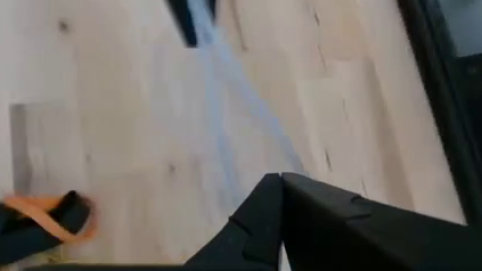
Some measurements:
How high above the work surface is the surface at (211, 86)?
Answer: It's 0.0 cm up.
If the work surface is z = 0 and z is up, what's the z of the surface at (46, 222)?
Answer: Its height is 3.0 cm.
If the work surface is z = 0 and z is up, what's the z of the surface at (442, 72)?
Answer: It's 1.7 cm up.
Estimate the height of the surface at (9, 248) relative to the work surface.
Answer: It's 1.7 cm up.
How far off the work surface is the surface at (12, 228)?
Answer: Its height is 1.7 cm.
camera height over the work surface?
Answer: It's 27.1 cm up.
